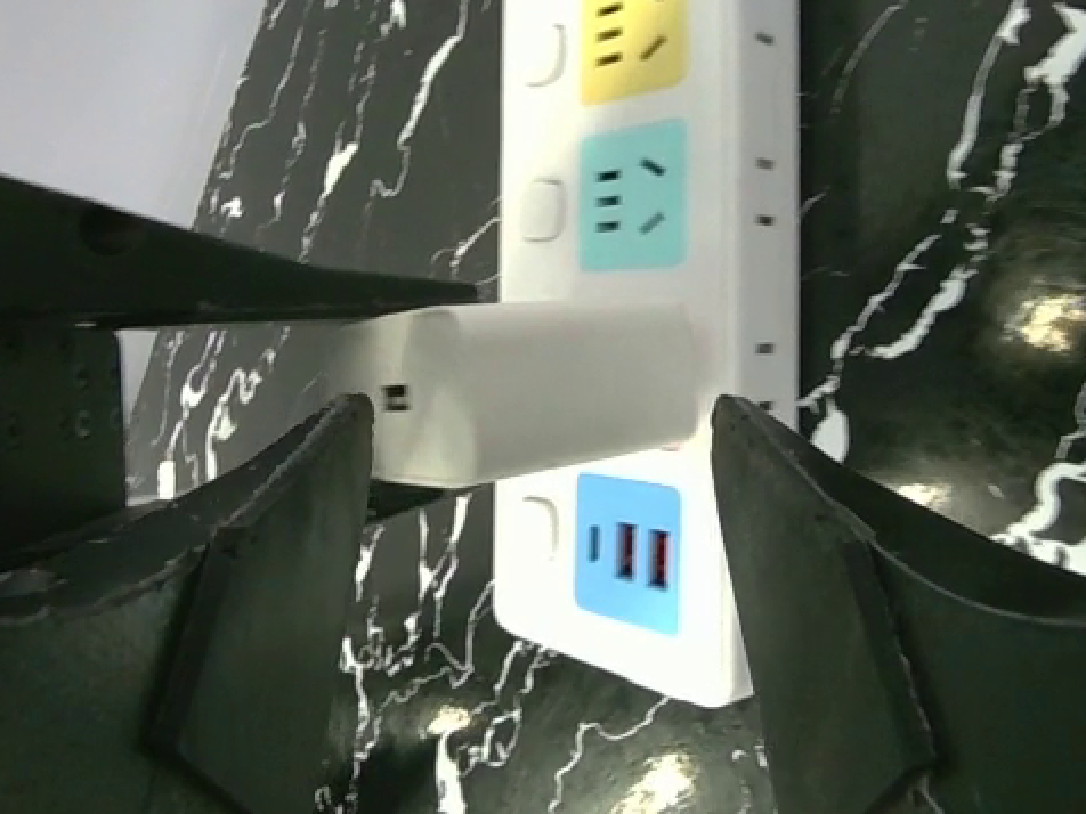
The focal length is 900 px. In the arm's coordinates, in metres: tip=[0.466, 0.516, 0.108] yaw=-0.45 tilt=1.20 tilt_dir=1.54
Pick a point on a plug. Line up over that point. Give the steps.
Plug: pixel (487, 391)
Going straight down, the gripper lands at: (815, 414)
Error right in the image ≈ -0.010 m
Error up in the image ≈ 0.004 m
Image right, in the arm's axes = (cos(yaw), sin(yaw)) = (cos(-0.45), sin(-0.45)) = (0.900, -0.435)
Image up, in the arm's axes = (-sin(yaw), cos(yaw)) = (0.435, 0.900)
Move = error right · image right + error up · image up = -0.010 · (0.900, -0.435) + 0.004 · (0.435, 0.900) = (-0.007, 0.008) m
Target = tip + move = (0.466, 0.516) + (-0.007, 0.008) = (0.459, 0.524) m
Length of the move = √((-0.007)² + 0.008²) = 0.011 m
Lined up before moving (within 0.02 m)? 0.011 < 0.02, so yes
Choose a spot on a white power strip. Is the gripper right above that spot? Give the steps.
White power strip: pixel (649, 160)
Going straight down, the gripper lands at: (815, 414)
Error right in the image ≈ -0.021 m
Error up in the image ≈ 0.059 m
Image right, in the arm's axes = (cos(yaw), sin(yaw)) = (cos(-0.45), sin(-0.45)) = (0.900, -0.435)
Image up, in the arm's axes = (-sin(yaw), cos(yaw)) = (0.435, 0.900)
Move = error right · image right + error up · image up = -0.021 · (0.900, -0.435) + 0.059 · (0.435, 0.900) = (0.007, 0.062) m
Target = tip + move = (0.466, 0.516) + (0.007, 0.062) = (0.473, 0.578) m
Length of the move = √(0.007² + 0.062²) = 0.062 m
Lined up (within 0.02 m)? 0.062 ≥ 0.02, so no
